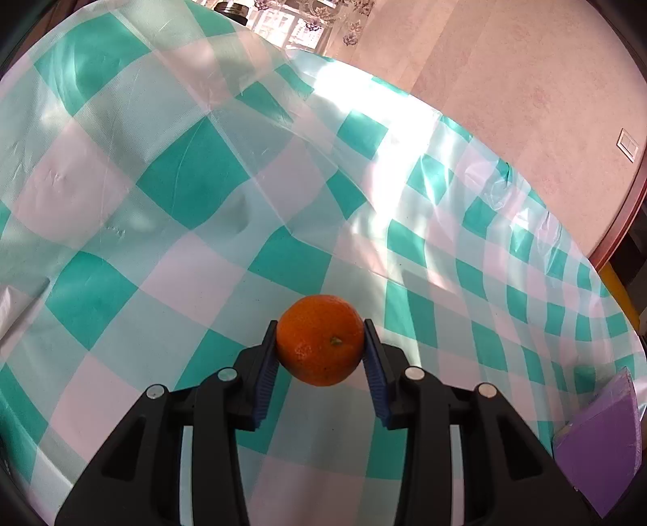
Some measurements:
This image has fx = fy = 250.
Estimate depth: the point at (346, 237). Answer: 24.5 cm
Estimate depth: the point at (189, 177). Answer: 12.4 cm
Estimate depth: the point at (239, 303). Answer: 15.1 cm
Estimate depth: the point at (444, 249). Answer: 31.2 cm
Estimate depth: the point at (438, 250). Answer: 30.8 cm
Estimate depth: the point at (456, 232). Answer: 32.3 cm
